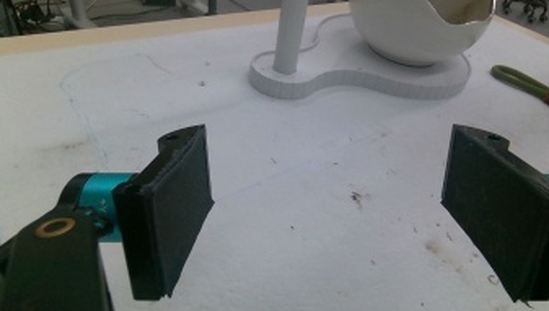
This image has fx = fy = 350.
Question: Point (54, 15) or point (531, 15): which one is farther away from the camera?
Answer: point (531, 15)

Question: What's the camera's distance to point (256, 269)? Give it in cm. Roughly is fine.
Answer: 17

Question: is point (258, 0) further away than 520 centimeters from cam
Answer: No

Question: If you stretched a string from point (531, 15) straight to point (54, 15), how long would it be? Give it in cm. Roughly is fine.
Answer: 378

